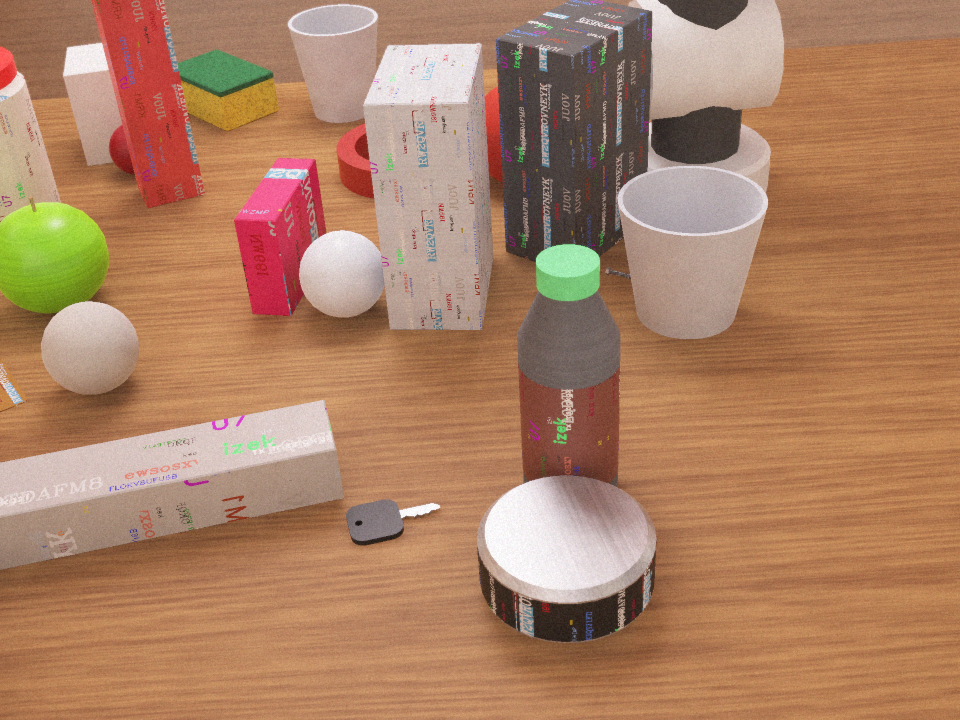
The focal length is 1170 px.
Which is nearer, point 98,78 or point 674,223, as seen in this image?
point 674,223

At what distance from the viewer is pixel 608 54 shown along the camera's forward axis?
742mm

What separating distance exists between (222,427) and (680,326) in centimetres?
28.7

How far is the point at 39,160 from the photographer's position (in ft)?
2.814

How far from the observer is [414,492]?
632mm

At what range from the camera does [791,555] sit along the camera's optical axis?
0.579m

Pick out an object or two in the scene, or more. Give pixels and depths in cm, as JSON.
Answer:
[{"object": "ball", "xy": [90, 348], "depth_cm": 68.5}, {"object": "cup", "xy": [690, 265], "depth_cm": 69.2}]

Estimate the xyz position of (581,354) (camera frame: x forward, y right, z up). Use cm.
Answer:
(55.2, 4.8, 0.3)

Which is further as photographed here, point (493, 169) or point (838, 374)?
point (493, 169)

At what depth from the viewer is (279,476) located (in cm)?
61.1

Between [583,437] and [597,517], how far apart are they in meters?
0.042

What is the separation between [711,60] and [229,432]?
41.8 cm

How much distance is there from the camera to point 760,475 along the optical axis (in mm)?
628

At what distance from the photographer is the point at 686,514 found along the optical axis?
607mm

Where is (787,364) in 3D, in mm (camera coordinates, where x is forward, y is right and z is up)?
(708, 186, -3)

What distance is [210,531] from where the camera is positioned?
24.25 inches

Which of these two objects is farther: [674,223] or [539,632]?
[674,223]

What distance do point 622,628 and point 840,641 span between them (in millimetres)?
99
